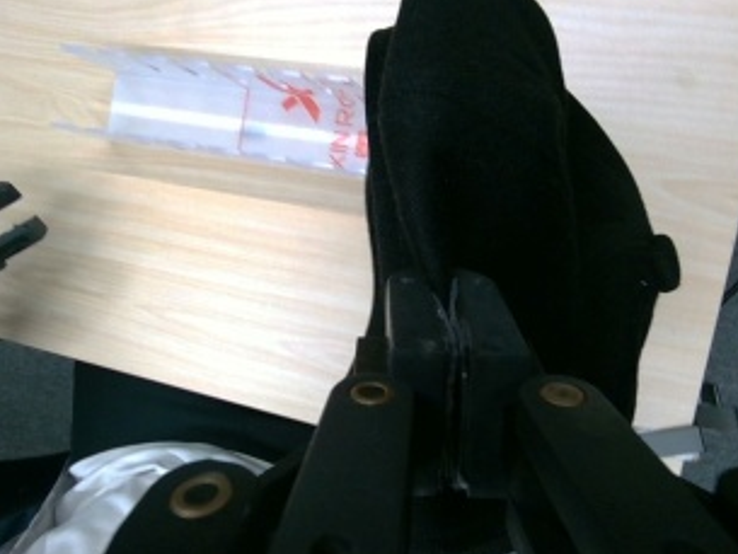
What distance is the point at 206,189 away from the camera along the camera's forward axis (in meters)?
0.49

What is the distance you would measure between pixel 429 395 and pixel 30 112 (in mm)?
595

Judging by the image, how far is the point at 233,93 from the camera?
0.47m

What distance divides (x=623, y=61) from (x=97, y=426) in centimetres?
62.3

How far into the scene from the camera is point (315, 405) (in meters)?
0.47

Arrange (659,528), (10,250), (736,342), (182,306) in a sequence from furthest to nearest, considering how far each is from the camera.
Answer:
(736,342), (182,306), (10,250), (659,528)

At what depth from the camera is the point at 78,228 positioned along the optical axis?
0.53 meters

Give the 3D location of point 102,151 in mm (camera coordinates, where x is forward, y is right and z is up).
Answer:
(513, -255, 121)

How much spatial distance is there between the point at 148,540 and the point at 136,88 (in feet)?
1.73

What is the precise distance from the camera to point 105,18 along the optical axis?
19.77 inches

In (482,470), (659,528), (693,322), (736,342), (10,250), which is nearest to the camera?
(659,528)

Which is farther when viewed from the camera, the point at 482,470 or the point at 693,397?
the point at 693,397

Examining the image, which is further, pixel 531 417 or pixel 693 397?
pixel 693 397

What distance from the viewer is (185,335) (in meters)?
0.50

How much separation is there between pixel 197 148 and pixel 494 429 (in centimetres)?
46.2

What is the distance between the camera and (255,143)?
1.539ft

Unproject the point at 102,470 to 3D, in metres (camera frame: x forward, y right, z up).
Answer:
(0.563, -0.279, -0.204)

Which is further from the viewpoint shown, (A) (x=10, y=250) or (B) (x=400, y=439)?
(A) (x=10, y=250)

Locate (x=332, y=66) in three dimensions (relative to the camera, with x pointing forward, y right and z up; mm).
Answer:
(448, -30, 179)

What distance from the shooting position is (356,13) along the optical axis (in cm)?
43.9

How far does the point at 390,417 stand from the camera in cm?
6.8

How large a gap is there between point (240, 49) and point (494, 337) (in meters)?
0.46

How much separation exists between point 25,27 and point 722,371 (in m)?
1.18
